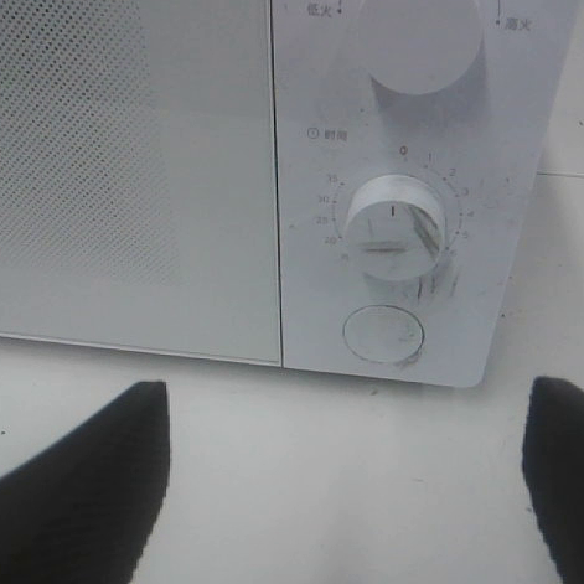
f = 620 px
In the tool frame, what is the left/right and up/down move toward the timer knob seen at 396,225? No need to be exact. right 19 mm and up 7 mm
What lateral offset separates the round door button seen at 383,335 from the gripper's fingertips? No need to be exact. right 19 mm
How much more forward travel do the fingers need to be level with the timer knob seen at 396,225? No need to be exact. ~108 mm
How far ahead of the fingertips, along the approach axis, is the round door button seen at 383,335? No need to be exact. ~145 mm
